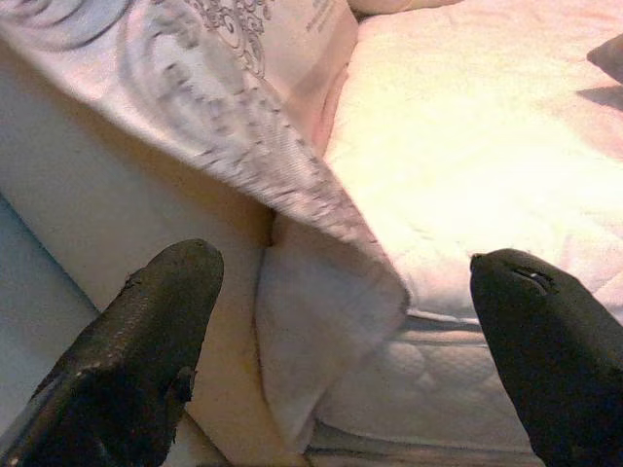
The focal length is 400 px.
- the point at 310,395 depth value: 47.6 centimetres.
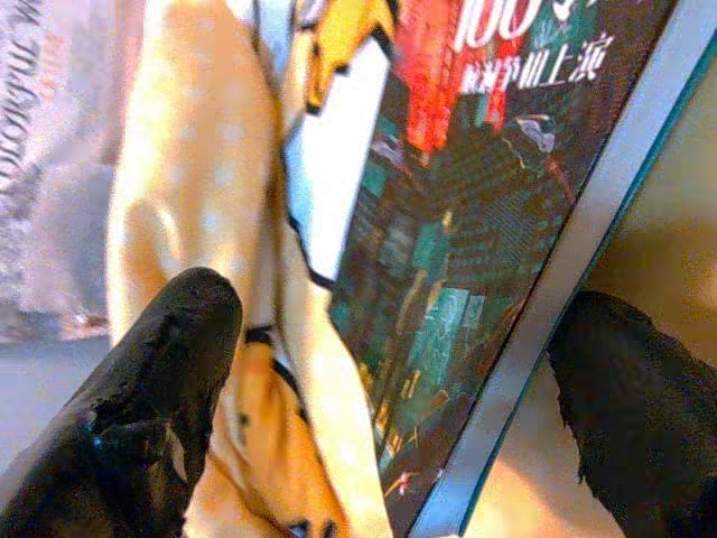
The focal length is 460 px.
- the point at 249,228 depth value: 25.2 centimetres.
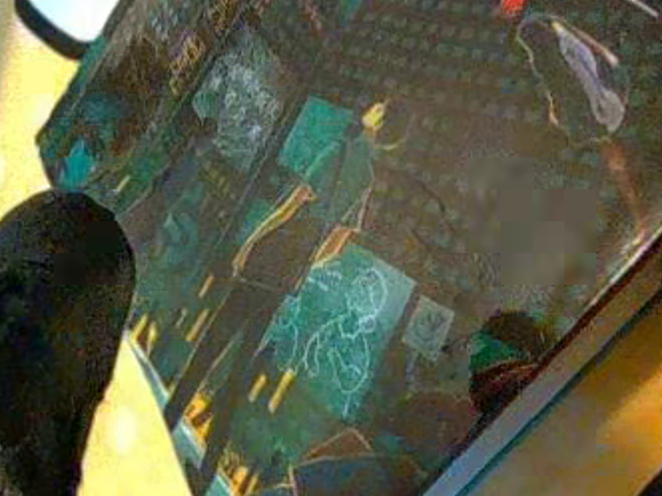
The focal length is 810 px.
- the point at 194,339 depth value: 15.6 centimetres.
